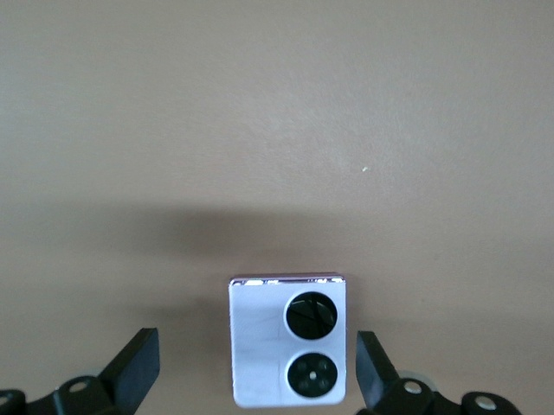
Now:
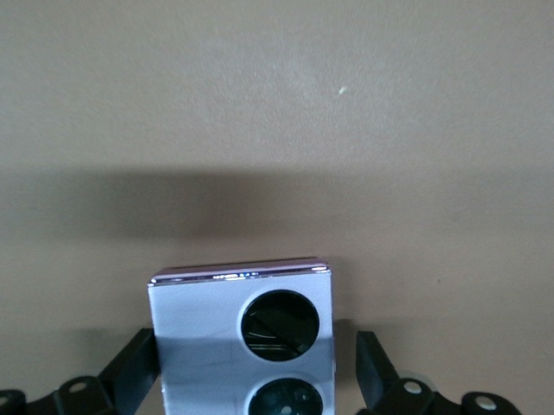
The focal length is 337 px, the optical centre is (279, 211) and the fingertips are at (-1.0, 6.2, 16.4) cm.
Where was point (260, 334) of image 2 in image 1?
[298, 320]
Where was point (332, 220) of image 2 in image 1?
[351, 250]
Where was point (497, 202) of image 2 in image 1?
[466, 250]
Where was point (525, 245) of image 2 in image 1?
[486, 281]
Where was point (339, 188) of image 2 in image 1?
[358, 230]
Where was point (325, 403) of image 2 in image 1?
[339, 373]
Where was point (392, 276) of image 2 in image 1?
[389, 292]
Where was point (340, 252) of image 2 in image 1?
[354, 272]
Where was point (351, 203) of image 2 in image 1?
[364, 241]
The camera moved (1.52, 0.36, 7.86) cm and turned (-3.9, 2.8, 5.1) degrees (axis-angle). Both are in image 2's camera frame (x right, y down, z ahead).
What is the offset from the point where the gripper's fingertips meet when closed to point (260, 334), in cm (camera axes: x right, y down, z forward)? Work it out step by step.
Same point in image 1: (298, 320)
Lens distortion: small
Without the rotation = (298, 320) rotated by (3.9, -2.8, -5.1) degrees = (290, 294)
Disparity in y = 294 - 334 = -40 px
Pixels from centre = 294 - 211 = 83 px
Depth = (focal length · move down - pixels from centre · move ahead) / disparity = (337 · 0.36 - 83 · 7.86) / (-40) = (121.32 - 652.38) / (-40) = -531.06 / (-40) = 13.3 cm
Right of the camera = (x - centre x) · depth / focal length = (260 - 279) · 13.3 / 337 = -0.7 cm
Down from the camera = (y - centre y) · depth / focal length = (334 - 211) · 13.3 / 337 = 4.9 cm
Offset = (right, down, depth) - fingertips = (-0.7, 4.9, 13.3) - (-1.0, 6.2, 16.4) = (0.3, -1.3, -3.1) cm
Is that point where the fingertips would close? maybe
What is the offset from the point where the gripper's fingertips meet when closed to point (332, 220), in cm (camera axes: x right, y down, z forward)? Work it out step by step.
Same point in image 1: (351, 250)
Lens distortion: small
Without the rotation = (351, 250) rotated by (3.9, -2.8, -5.1) degrees = (336, 221)
Disparity in x = 336 - 332 = 4 px, too small to triangulate
Depth ≈ 14.8 cm
Right of the camera = (x - centre x) · depth / focal length = (332 - 279) · 14.8 / 337 = 2.3 cm
Down from the camera = (y - centre y) · depth / focal length = (220 - 211) · 14.8 / 337 = 0.4 cm
Offset = (right, down, depth) - fingertips = (2.3, 0.4, 14.8) - (-1.0, 6.2, 16.4) = (3.3, -5.8, -1.6) cm
Is that point where the fingertips would close? no
